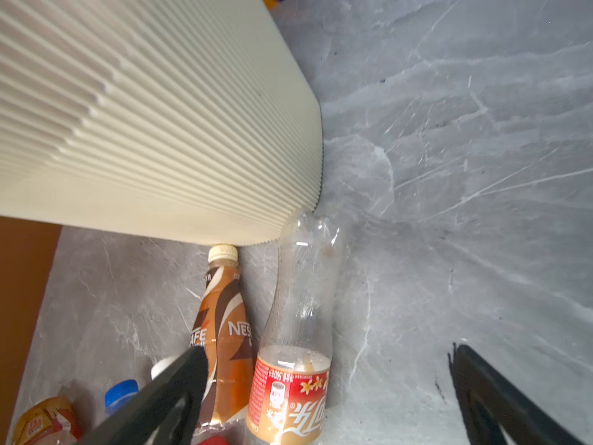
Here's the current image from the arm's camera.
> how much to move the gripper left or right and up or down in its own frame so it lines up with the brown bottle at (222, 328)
0.098 m to the left, 0.107 m down.
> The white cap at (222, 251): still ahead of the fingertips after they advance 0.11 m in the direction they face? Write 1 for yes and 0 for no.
1
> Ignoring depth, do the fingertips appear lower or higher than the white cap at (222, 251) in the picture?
Lower.
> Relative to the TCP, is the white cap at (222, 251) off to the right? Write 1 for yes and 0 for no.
0
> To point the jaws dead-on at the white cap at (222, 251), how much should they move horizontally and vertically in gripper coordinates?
0.120 m to the left, 0.077 m down.
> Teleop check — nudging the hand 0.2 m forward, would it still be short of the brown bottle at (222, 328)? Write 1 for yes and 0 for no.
0
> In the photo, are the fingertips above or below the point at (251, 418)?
Above.
